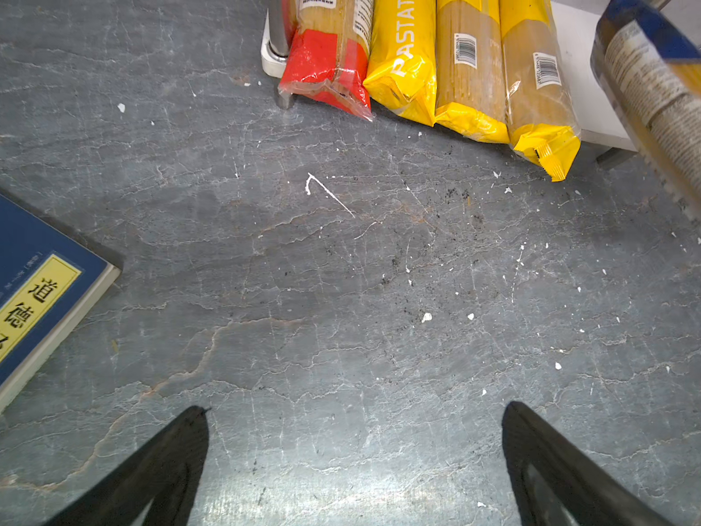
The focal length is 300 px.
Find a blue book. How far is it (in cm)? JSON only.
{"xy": [15, 282], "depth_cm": 23.9}
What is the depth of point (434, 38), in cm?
27.5
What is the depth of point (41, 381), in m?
0.237
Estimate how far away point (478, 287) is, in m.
0.341
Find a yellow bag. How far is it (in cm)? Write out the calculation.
Pixel: (400, 83)
Opposite edges: (369, 63), (435, 63)
Size in pixels = 435 - 369 = 66 px
True size ~ 5.7 cm
Depth = focal length * true size / size in pixels = 300 * 5.7 / 66 = 25.9 cm
